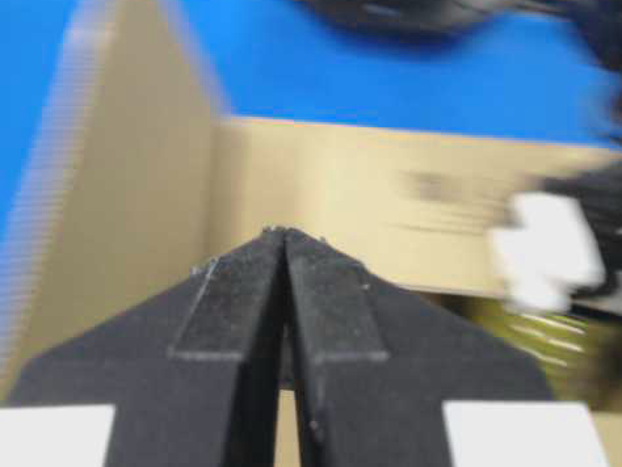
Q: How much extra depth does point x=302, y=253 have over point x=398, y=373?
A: by 50 millimeters
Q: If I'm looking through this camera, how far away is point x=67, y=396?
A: Around 88 millimeters.
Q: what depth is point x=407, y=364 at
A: Point x=407, y=364 sits about 95 millimeters away.
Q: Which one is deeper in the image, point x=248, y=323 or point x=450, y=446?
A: My answer is point x=248, y=323.
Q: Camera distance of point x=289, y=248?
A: I'd say 146 millimeters.
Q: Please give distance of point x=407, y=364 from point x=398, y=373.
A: The distance is about 3 millimeters.
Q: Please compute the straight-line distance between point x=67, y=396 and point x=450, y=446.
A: About 39 millimeters apart.
